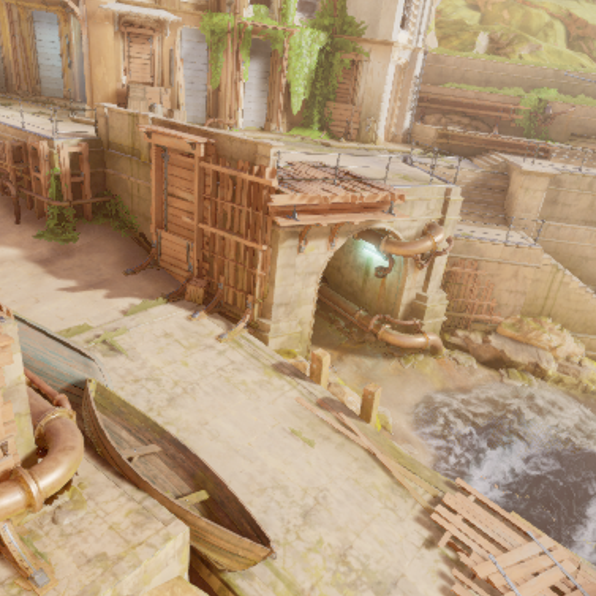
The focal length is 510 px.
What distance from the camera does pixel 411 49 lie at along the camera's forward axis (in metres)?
26.0

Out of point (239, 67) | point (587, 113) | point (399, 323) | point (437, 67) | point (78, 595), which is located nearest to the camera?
point (78, 595)

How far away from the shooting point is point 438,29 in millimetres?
32758

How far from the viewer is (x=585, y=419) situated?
18144 mm

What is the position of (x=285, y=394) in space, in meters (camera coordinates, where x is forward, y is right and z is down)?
(13.72, -0.34, 2.68)

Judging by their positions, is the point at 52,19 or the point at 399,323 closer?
the point at 399,323

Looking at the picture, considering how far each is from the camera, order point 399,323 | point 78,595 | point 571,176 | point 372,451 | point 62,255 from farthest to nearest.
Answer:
1. point 571,176
2. point 399,323
3. point 62,255
4. point 372,451
5. point 78,595

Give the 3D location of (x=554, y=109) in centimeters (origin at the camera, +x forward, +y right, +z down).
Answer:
(2709, 1347, -977)

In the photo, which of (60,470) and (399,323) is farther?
(399,323)

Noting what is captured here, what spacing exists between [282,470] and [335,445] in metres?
1.79

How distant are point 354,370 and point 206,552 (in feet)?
35.2

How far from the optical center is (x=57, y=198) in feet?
58.5

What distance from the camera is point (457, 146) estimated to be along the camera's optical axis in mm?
26551

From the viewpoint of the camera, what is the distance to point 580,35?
3347 cm

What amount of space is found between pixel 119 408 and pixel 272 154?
25.7 feet

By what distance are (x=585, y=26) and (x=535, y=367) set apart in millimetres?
25748

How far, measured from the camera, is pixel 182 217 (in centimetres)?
1654

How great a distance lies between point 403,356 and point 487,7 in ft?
94.6

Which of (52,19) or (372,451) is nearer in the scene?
(372,451)

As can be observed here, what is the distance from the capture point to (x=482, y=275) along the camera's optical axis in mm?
19963

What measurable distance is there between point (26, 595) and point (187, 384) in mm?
6555

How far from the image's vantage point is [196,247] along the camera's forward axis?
16.4m

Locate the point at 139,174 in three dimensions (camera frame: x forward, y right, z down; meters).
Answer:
(17.85, -5.45, -4.19)
